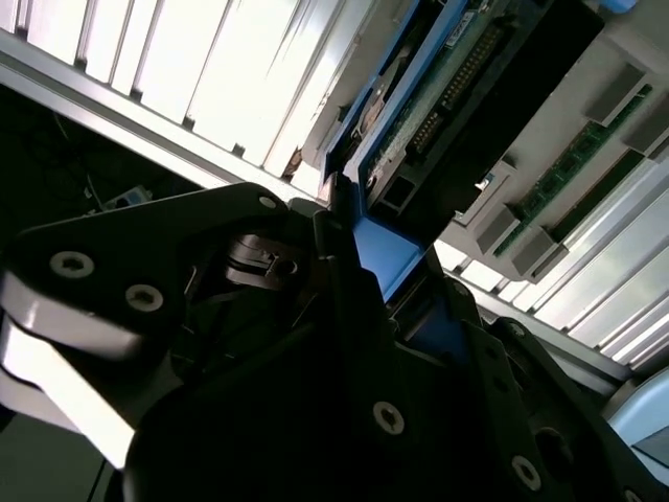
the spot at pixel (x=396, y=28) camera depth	253 millimeters
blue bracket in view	1
